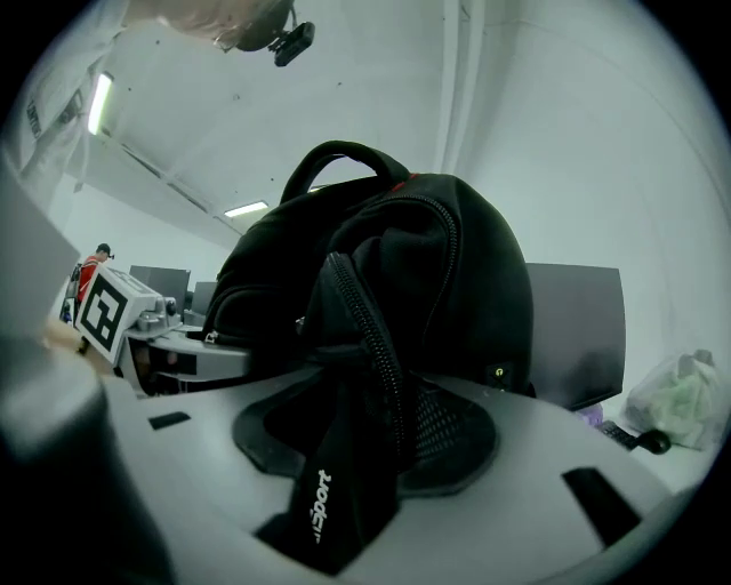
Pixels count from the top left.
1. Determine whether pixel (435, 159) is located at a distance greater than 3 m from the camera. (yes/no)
no
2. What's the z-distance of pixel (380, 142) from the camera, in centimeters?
about 189 cm
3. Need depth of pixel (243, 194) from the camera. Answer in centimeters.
about 286 cm
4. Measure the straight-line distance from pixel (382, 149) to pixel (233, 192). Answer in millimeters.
about 3030 mm
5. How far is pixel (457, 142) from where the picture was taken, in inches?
about 50 in
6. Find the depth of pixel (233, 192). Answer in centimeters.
about 275 cm
